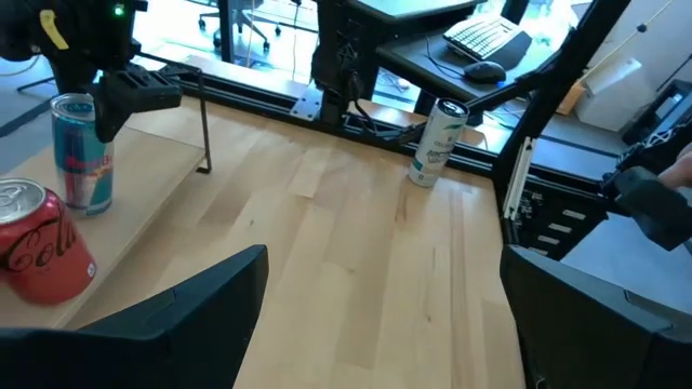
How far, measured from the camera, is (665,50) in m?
2.649

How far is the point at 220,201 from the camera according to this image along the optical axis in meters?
0.540

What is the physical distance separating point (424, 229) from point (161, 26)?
3199 millimetres

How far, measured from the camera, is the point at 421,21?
1015 mm

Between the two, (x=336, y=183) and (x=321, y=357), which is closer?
(x=321, y=357)

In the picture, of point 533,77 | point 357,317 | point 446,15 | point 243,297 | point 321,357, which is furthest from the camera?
point 446,15

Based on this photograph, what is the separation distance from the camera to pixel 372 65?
0.975 meters

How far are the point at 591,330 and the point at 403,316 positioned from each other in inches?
16.10

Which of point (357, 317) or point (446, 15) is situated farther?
point (446, 15)

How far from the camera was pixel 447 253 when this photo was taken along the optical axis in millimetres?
549

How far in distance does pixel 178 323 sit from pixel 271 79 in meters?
0.825

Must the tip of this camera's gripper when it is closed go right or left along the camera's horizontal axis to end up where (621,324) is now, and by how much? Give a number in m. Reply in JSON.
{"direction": "right", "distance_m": 0.040}

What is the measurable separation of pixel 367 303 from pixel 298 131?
0.389 meters

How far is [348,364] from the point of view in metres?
0.401

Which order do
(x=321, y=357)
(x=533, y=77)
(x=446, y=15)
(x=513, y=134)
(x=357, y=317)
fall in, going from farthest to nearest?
(x=446, y=15) > (x=513, y=134) > (x=533, y=77) > (x=357, y=317) > (x=321, y=357)

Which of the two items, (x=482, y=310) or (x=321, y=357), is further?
(x=482, y=310)

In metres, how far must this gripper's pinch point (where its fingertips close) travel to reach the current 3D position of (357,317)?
0.362

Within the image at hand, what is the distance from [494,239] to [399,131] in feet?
0.914

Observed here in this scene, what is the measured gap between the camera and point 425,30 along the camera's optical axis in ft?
3.474

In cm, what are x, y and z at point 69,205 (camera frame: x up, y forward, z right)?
(-0.9, 41.1, -33.2)

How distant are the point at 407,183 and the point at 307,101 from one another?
0.286 meters

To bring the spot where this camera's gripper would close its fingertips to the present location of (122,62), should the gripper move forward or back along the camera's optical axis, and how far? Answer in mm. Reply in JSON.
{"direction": "forward", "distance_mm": 212}

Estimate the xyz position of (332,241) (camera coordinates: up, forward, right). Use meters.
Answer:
(-0.065, 0.524, -0.025)

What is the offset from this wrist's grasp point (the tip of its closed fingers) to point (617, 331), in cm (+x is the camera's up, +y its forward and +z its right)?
(-0.6, -4.5, 4.0)

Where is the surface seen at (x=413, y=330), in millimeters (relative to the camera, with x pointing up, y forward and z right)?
(-169, 447, 82)

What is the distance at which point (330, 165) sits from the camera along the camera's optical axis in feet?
2.129

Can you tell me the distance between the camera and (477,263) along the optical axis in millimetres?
549
